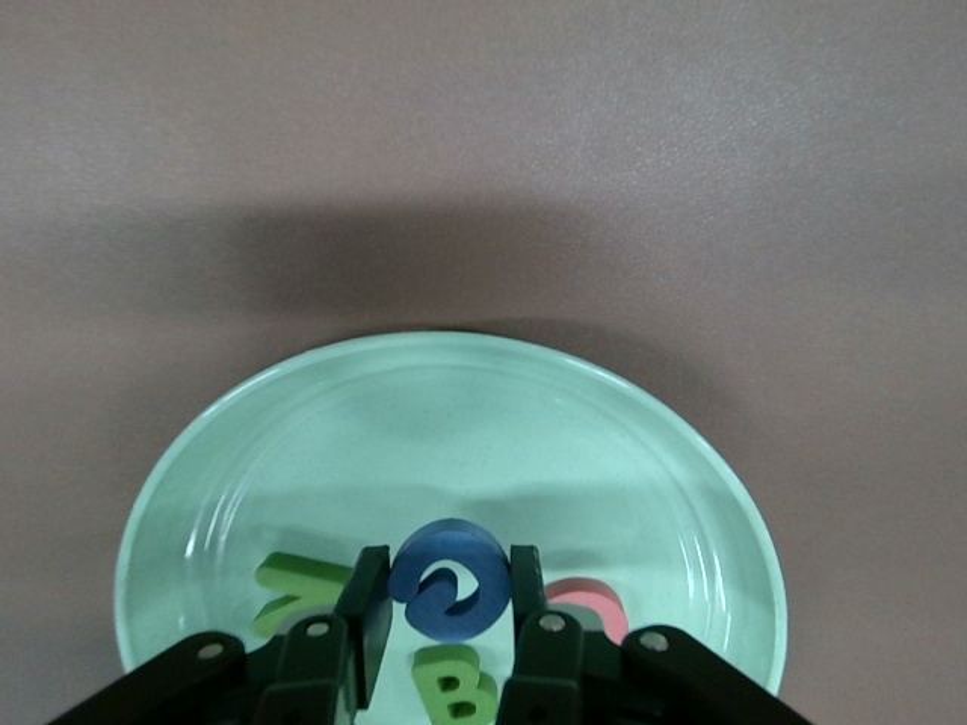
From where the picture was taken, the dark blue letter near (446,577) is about 15.0 centimetres away.
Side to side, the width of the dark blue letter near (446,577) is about 2.9 centimetres.
